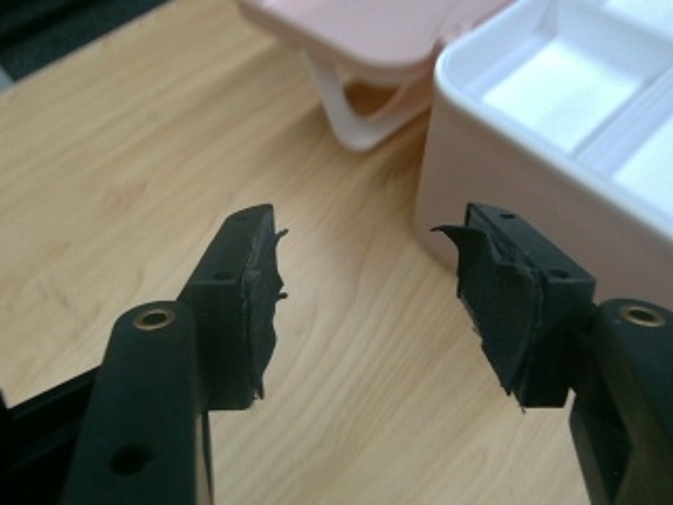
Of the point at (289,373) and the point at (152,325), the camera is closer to the point at (152,325).
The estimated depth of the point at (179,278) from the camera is 30cm.
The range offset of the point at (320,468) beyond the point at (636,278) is 5cm.
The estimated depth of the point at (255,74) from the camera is 40cm.
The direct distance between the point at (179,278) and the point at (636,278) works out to 25cm.
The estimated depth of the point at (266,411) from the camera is 25cm.
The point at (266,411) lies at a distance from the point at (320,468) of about 4cm.
